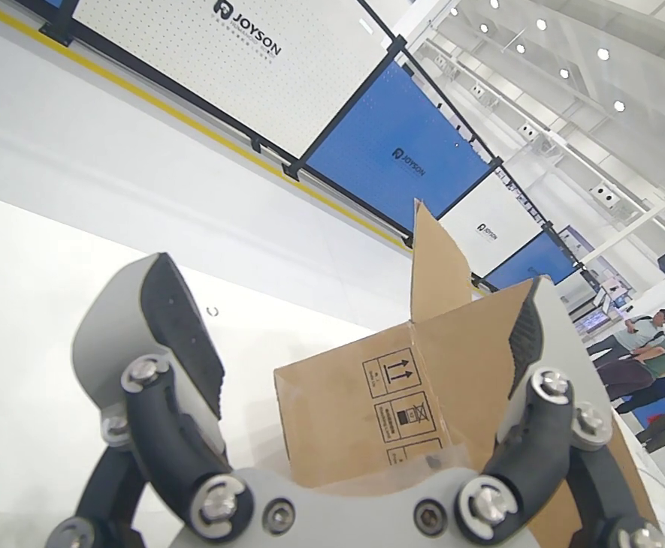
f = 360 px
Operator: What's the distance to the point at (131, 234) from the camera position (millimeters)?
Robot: 1337 mm
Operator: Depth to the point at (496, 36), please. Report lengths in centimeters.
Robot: 854.2 cm
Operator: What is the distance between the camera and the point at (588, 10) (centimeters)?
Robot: 700.2 cm
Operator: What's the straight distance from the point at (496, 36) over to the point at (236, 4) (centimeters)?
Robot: 937.8 cm
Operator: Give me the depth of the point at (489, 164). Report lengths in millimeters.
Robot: 3042 mm
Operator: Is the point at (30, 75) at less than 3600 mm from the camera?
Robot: yes
